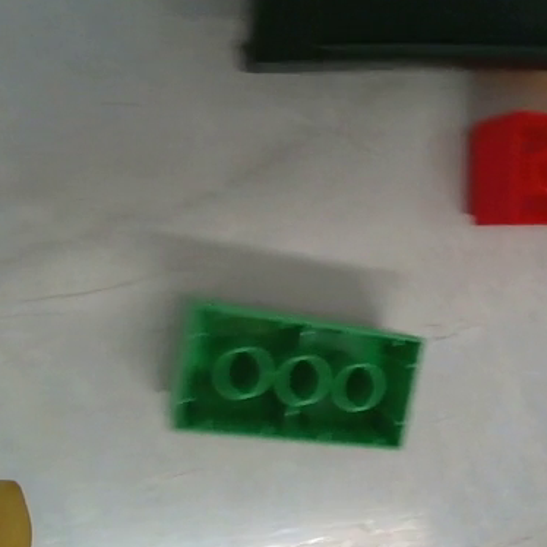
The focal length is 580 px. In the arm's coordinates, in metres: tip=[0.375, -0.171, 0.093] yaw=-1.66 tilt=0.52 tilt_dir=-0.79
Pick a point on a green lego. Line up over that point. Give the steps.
Green lego: pixel (259, 373)
Where the gripper would land: (221, 424)
Gap right in the image ≈ 0.010 m
Gap up in the image ≈ 0.013 m
Image right, in the arm's axes = (cos(yaw), sin(yaw)) = (cos(-1.66), sin(-1.66)) = (-0.089, -0.996)
Image up, in the arm's axes = (-sin(yaw), cos(yaw)) = (0.996, -0.089)
Move = gap right × image right + gap up × image up = 0.010 × (-0.089, -0.996) + 0.013 × (0.996, -0.089) = (0.012, -0.011) m
New position = tip + move = (0.375, -0.171) + (0.012, -0.011) = (0.387, -0.182) m
Distance to move = √(0.012² + (-0.011)²) = 0.016 m
Lined up already (within 0.02 m)? 0.016 < 0.02, so yes
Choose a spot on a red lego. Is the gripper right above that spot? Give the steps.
Red lego: pixel (541, 168)
Where the gripper would land: (221, 424)
Gap right in the image ≈ 0.095 m
Gap up in the image ≈ 0.067 m
Image right, in the arm's axes = (cos(yaw), sin(yaw)) = (cos(-1.66), sin(-1.66)) = (-0.089, -0.996)
Image up, in the arm's axes = (-sin(yaw), cos(yaw)) = (0.996, -0.089)
Move = gap right × image right + gap up × image up = 0.095 × (-0.089, -0.996) + 0.067 × (0.996, -0.089) = (0.058, -0.101) m
New position = tip + move = (0.375, -0.171) + (0.058, -0.101) = (0.433, -0.272) m
Distance to move = √(0.058² + (-0.101)²) = 0.116 m
Lined up (within 0.02 m)? 0.116 ≥ 0.02, so no
